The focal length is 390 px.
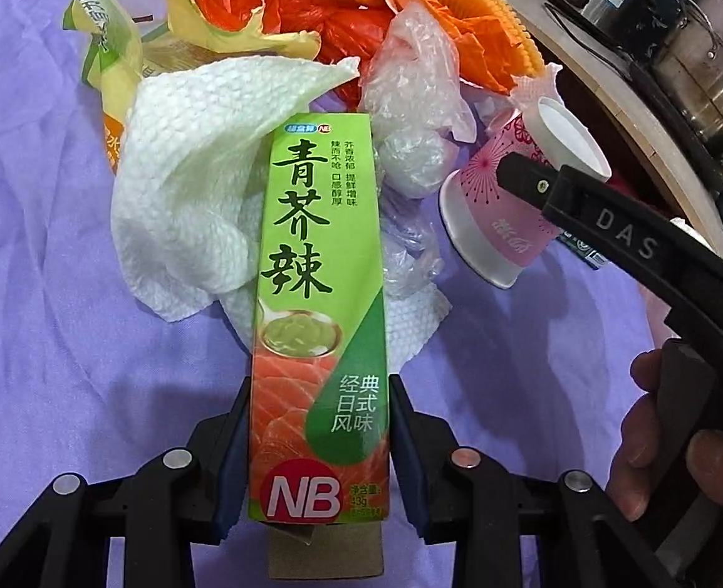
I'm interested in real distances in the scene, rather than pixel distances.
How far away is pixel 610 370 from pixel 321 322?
0.735 ft

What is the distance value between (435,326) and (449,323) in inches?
0.41

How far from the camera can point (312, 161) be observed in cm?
12.9

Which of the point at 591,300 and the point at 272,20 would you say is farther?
the point at 591,300

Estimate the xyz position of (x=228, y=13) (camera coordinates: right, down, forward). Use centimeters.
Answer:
(-6.9, -15.6, 16.3)

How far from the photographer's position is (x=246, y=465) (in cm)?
9.0

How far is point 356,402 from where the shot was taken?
0.332 feet

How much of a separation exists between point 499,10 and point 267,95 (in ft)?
0.487

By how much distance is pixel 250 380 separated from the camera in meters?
0.101

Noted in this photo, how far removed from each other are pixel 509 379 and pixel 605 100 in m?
0.443

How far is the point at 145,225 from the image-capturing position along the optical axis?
0.317 feet

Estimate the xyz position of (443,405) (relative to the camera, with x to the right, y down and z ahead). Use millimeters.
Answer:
(37, 50, 166)

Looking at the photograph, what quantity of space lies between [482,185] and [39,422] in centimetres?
22.1

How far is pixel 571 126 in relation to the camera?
156mm

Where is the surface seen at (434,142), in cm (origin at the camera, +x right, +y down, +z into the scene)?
(3.2, -6.4, 15.4)

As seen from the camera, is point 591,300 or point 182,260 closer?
point 182,260

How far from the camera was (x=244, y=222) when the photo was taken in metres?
0.124

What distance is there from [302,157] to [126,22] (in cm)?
10.4

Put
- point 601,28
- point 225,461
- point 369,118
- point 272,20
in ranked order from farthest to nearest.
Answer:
1. point 601,28
2. point 272,20
3. point 369,118
4. point 225,461

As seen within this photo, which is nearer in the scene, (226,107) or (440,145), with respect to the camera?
(226,107)

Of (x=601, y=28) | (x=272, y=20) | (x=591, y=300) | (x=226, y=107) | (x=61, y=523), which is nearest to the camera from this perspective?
(x=61, y=523)

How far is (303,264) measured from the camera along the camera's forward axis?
11.4cm

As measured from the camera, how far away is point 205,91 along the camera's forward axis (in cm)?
9.2
